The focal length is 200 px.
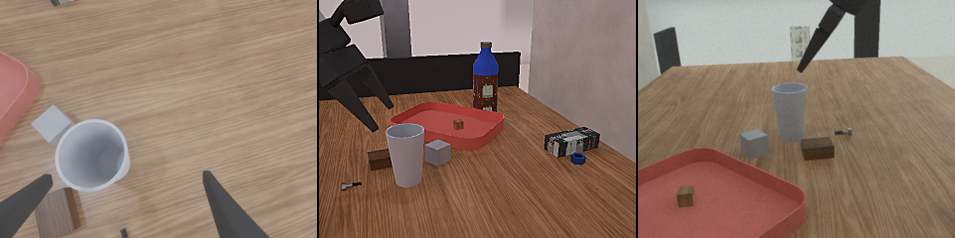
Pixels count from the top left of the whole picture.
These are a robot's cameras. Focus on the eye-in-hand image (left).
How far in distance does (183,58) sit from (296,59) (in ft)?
0.62

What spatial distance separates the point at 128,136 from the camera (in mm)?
292

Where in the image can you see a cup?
[92,155]

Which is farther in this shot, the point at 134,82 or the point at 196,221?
the point at 134,82

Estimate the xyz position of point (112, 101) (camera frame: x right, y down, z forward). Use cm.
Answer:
(-7.0, -2.7, 30.8)

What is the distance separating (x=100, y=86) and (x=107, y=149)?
10.1 cm

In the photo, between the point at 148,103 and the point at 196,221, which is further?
the point at 148,103

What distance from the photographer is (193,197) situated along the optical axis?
0.878 ft

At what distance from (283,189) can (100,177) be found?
243 mm

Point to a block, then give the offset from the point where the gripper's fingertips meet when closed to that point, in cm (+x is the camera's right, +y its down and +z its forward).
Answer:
(57, 214), offset (-9.8, 7.1, 9.6)

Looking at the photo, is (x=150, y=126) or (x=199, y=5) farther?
(x=199, y=5)

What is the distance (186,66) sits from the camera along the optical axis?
32.8 cm

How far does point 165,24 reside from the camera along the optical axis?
1.161 ft

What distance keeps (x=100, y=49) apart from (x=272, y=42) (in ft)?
0.96

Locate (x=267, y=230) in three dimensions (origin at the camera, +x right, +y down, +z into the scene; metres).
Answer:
(0.140, 0.142, 0.257)

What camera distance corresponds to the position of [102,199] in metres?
0.27

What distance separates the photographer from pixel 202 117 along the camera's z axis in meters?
0.30

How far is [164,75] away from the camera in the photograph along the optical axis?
32.3 cm

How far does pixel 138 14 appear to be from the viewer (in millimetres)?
360
